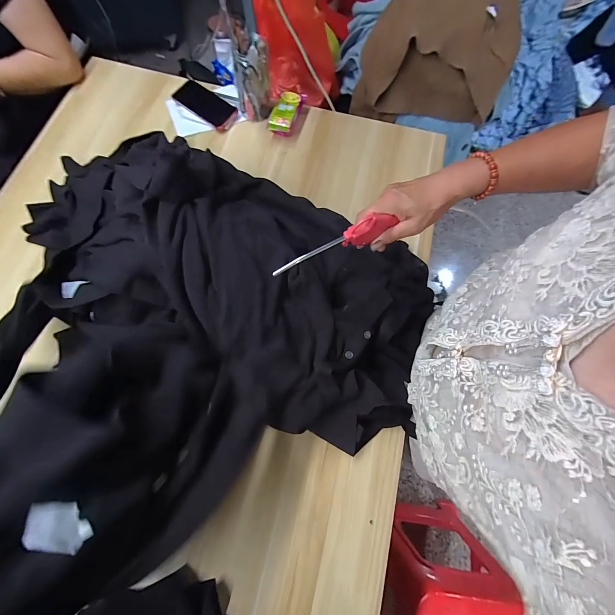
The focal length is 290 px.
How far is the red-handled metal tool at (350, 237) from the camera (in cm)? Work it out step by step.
Edges: (275, 276), (382, 213)
Physical span across the view ≈ 15.8 cm
Span in the image = √((382 − 275)² + (276 − 213)²) = 124 px
Depth = focal length × physical span / span in the image = 290 × 15.8 / 124 = 37.0 cm
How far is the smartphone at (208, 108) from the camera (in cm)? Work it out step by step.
Edges: (179, 87), (232, 123)
Physical span across the view ≈ 16.3 cm
Span in the image = √((232 − 179)² + (123 − 87)²) = 64 px
Depth = focal length × physical span / span in the image = 290 × 16.3 / 64 = 73.9 cm
